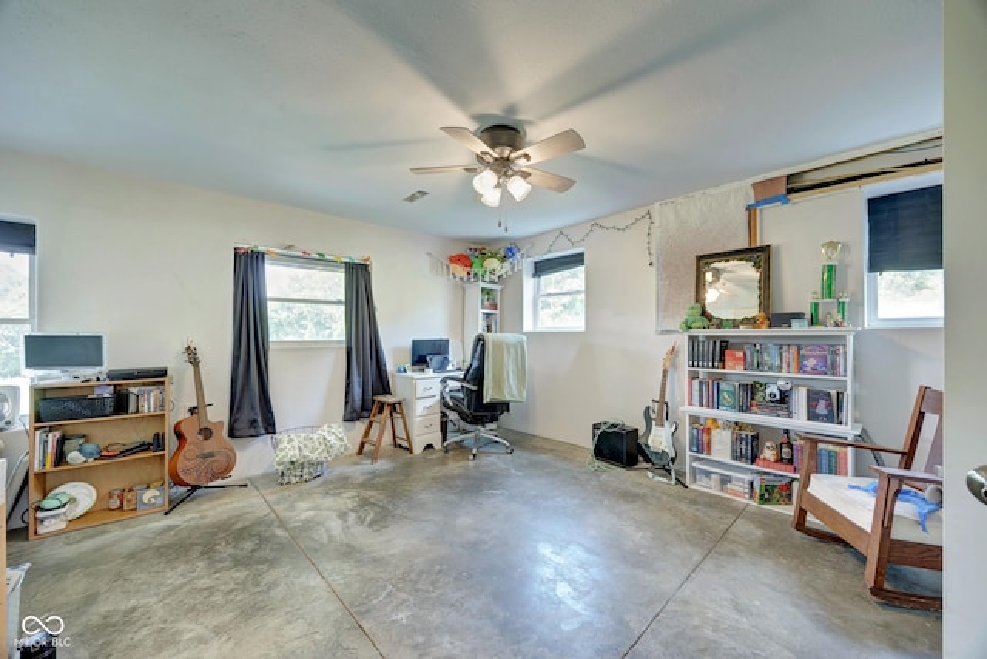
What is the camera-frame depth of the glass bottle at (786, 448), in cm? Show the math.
Edges: (785, 429), (786, 463)
Real size parallel to the image plane ~ 24.7 cm
Size in the image = sqrt((786 - 785)**2 + (463 - 429)**2) = 34 px
Focal length ~ 380 px
Depth = focal length * real size / size in the image = 380 * 24.7 / 34 = 276.1 cm
